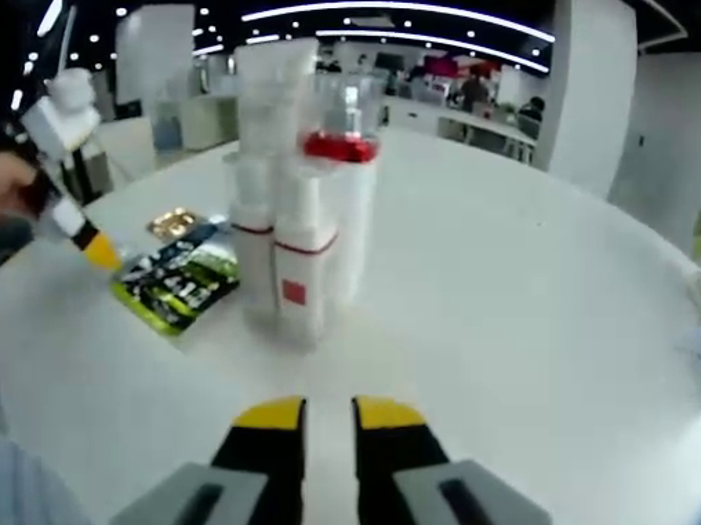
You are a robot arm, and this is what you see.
does the dark sachet seen at 180,281 sit closer to the lens than point 254,104 does
(yes/no)
No.
What is the Euclidean distance between point 538,87 and the dark sachet seen at 180,281 (centimetres)? Number only.
580.9
Relative to the camera, is point 453,102 nearer than point 268,146? (yes/no)
No.
Is it more than 180 cm from the camera to point 474,156? (yes/no)
No.
Depth to point 206,328, please. Use centimetres. Number only.
19.5
Check: point 538,87 nearer than 710 cm to camera? (yes/no)
Yes.
